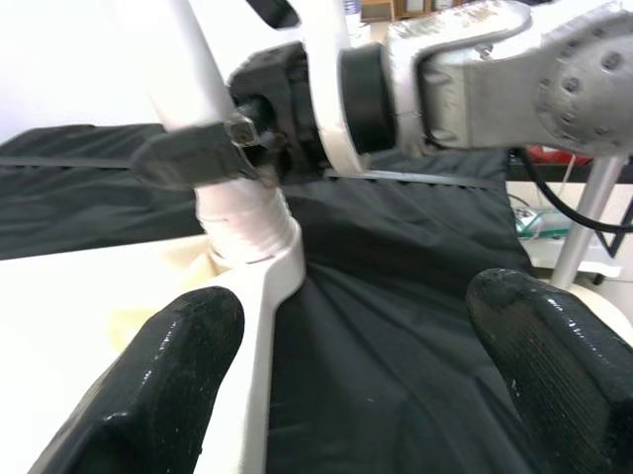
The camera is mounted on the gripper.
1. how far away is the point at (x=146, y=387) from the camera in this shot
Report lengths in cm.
6.1
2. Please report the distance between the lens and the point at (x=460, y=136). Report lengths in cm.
16.9
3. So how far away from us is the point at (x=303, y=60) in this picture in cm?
17.6
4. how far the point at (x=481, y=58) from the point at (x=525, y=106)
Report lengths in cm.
2.5
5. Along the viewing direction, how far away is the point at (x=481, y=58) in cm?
14.6
